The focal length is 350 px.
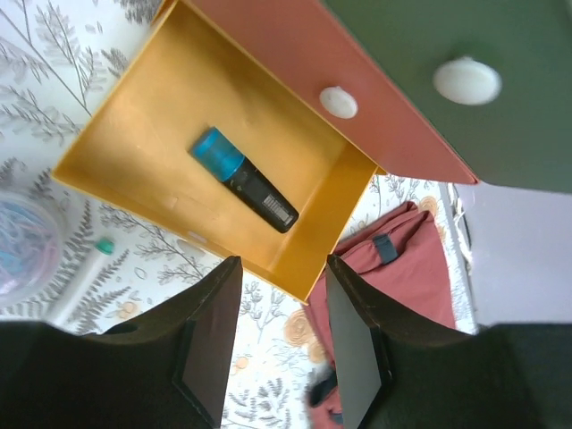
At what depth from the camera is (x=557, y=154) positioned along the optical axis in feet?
0.457

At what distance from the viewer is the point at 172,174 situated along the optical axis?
0.851ft

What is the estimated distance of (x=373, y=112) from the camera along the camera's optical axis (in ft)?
0.616

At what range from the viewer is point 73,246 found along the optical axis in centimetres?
23.5

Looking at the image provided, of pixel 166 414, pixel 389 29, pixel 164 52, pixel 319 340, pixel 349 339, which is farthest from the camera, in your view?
pixel 319 340

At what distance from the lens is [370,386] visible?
0.237 ft

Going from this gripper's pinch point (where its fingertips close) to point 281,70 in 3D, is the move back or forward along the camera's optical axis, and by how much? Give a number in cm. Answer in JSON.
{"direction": "forward", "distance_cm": 4.6}

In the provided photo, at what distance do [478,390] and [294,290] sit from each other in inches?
9.64

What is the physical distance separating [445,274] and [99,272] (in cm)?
34.7

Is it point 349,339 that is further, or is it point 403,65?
point 403,65

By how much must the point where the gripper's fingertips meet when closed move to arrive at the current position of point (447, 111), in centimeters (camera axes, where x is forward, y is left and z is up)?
(0.7, -7.3, 6.7)

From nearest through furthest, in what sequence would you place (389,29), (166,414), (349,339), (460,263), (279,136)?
(166,414) → (349,339) → (389,29) → (279,136) → (460,263)

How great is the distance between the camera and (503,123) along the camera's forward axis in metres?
0.143

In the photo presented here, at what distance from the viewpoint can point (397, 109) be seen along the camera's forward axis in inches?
6.87

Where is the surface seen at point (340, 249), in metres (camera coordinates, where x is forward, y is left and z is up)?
(0.341, -0.053, -0.030)

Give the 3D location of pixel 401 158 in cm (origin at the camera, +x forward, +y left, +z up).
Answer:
(22.8, -7.5, 3.9)

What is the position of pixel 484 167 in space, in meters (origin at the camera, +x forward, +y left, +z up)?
(0.177, -0.101, 0.026)

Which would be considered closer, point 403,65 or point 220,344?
point 220,344

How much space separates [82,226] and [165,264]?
2.50 inches

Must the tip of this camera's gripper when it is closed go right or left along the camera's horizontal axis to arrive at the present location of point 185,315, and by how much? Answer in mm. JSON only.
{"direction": "left", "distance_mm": 23}

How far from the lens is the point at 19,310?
225 mm

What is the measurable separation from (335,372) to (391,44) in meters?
0.338

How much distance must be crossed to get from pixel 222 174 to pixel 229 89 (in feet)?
0.218

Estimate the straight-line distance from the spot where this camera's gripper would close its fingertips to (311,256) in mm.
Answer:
138

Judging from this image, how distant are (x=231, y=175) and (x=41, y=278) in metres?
0.135

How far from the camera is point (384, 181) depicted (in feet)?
1.220

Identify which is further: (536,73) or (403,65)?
(403,65)
